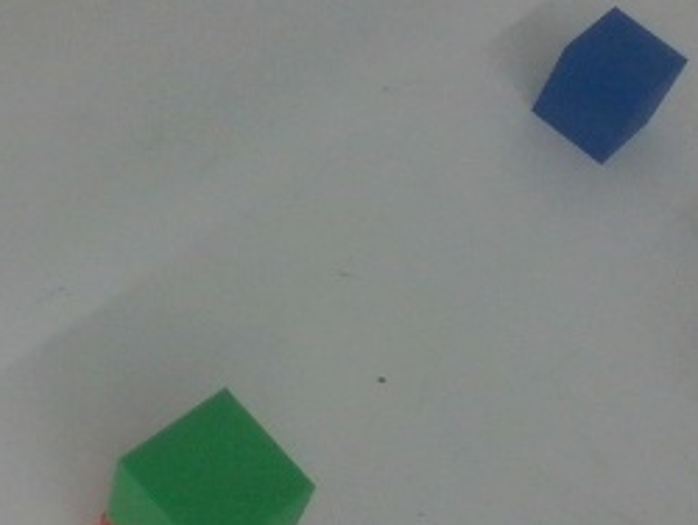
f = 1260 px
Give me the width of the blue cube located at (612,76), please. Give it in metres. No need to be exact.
0.06

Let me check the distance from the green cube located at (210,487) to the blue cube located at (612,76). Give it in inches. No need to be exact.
14

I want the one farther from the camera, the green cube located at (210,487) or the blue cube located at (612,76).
blue cube

